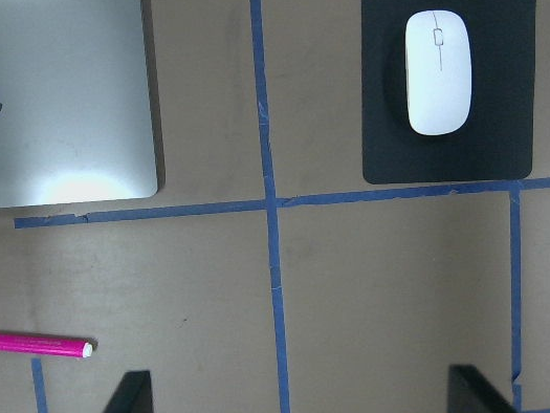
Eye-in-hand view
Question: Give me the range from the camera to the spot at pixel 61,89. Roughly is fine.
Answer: 18 inches.

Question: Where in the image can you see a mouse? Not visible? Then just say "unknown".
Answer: 438,71

